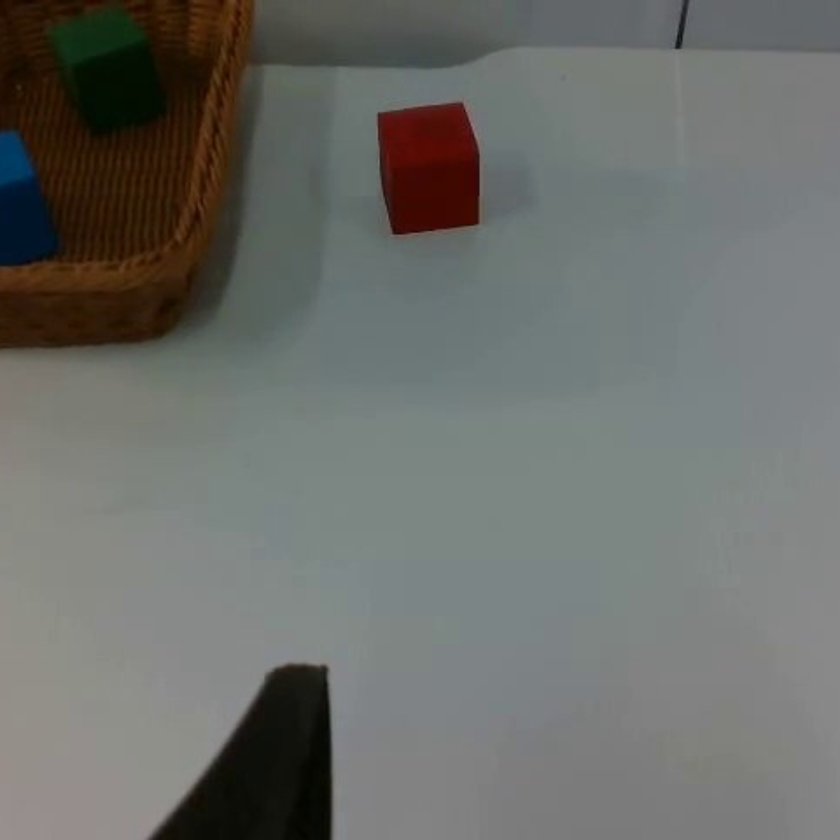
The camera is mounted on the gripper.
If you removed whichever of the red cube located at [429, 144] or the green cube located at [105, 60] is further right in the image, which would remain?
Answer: the green cube
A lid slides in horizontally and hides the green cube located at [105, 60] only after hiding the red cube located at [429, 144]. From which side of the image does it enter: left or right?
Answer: right
